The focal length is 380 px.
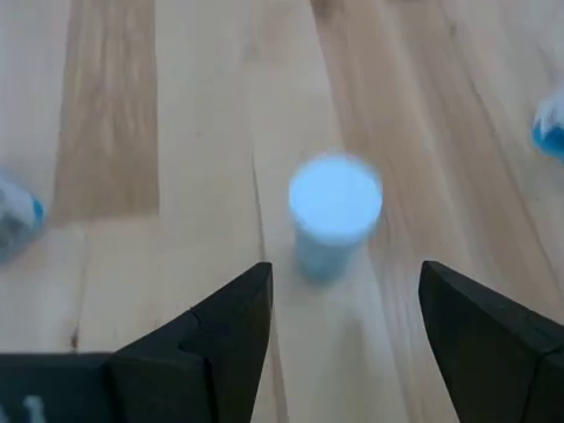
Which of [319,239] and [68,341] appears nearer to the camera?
[319,239]

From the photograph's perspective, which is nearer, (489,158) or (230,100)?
(489,158)

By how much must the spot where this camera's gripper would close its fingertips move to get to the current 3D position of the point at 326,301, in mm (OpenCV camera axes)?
(-2, 18, 52)

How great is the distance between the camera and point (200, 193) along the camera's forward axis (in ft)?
0.598

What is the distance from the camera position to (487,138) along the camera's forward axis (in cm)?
18.6

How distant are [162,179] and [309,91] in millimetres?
87

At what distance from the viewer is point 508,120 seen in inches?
7.48

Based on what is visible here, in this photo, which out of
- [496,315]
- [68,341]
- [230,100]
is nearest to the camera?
[496,315]

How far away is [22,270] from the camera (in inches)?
6.77

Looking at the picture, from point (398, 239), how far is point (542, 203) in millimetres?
73

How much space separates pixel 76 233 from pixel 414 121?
0.169 m

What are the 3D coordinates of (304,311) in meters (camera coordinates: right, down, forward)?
(0.010, 0.042, 0.158)

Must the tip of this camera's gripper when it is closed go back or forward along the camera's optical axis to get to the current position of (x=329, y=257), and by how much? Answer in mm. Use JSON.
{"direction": "forward", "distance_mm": 19}

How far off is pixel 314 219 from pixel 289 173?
80mm

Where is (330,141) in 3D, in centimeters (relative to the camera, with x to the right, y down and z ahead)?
(2.5, -3.5, 19.0)

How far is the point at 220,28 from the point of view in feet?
0.731

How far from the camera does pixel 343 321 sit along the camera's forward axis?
15.6 cm

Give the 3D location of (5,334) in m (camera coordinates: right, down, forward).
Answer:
(-0.110, 0.049, 0.162)

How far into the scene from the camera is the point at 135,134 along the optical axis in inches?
7.75

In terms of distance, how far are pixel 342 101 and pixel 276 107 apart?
1.36 inches

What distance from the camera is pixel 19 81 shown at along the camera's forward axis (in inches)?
8.42

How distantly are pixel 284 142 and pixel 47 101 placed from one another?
125 millimetres

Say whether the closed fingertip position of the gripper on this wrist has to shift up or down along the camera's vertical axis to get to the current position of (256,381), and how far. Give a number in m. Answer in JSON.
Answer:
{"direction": "down", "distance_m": 0.020}

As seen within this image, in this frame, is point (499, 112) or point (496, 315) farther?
point (499, 112)

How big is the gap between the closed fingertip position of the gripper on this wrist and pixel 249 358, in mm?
39

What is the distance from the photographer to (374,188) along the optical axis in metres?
0.110

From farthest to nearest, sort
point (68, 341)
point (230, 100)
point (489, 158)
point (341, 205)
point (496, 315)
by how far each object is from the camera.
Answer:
point (230, 100), point (489, 158), point (68, 341), point (341, 205), point (496, 315)
